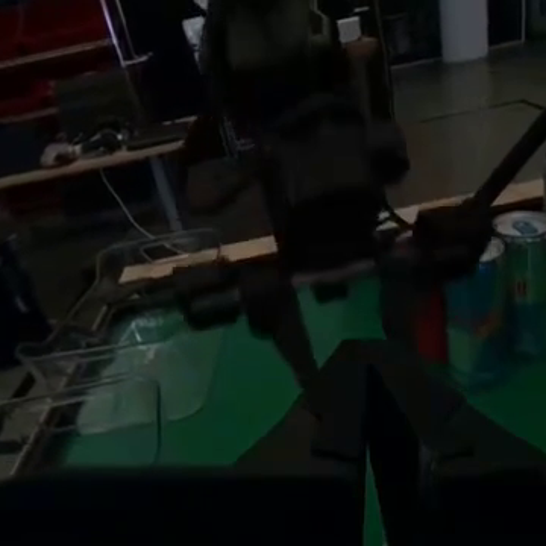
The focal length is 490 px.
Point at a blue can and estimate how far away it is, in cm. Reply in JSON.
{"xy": [476, 294], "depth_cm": 40.5}
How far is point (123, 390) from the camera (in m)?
0.548
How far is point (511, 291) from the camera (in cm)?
44.0
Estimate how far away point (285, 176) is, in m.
0.246
